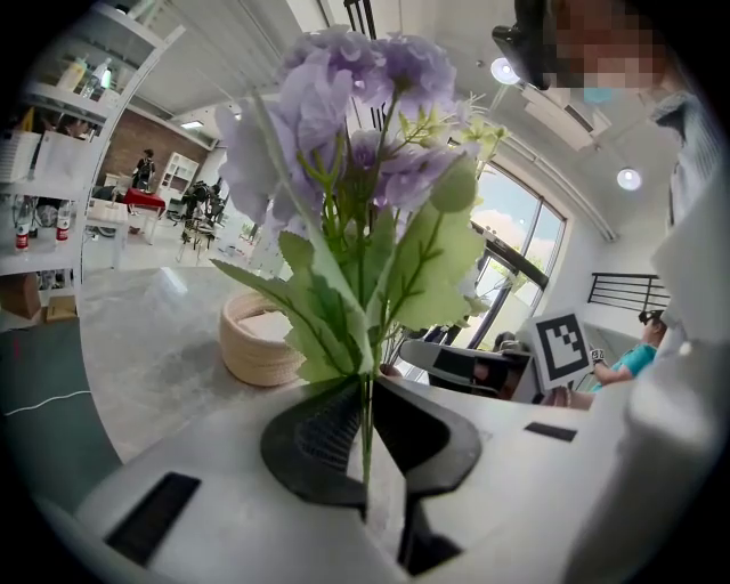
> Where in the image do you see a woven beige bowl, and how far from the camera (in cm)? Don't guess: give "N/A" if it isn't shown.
x=258, y=342, 19.2 cm
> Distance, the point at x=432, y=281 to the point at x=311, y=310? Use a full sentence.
Taking depth into account, the point at x=432, y=281 and the point at x=311, y=310 are 7.3 cm apart.
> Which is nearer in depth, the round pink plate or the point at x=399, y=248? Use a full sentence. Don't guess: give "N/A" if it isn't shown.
N/A
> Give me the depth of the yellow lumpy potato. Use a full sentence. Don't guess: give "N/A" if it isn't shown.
N/A
